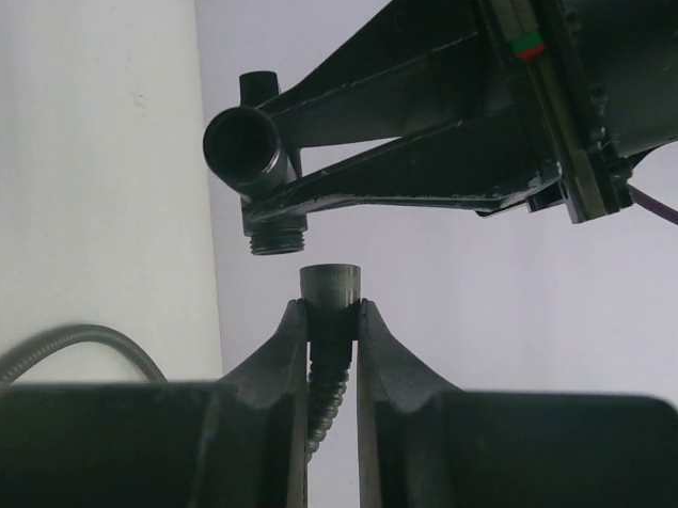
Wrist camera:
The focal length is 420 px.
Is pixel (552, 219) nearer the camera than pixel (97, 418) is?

no

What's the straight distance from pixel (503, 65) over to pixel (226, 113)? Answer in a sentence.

That's roughly 7.1cm.

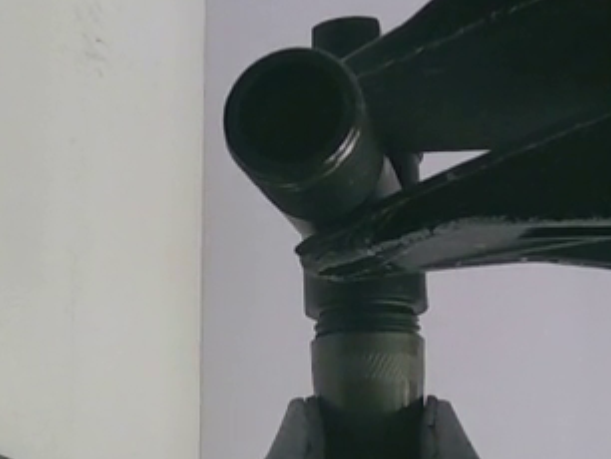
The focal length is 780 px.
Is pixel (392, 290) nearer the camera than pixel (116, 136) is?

yes

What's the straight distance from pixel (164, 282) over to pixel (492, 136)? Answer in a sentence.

That's roughly 51.8cm.

